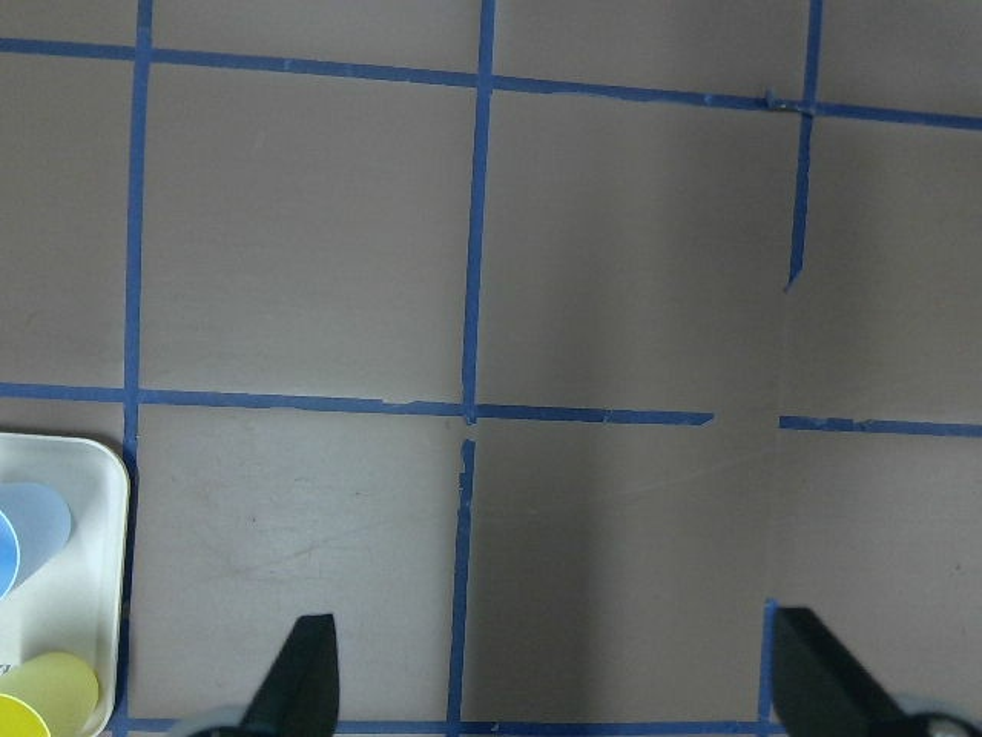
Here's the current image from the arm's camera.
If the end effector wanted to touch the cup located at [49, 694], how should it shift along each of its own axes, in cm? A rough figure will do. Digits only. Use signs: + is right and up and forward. [-30, -18, +27]
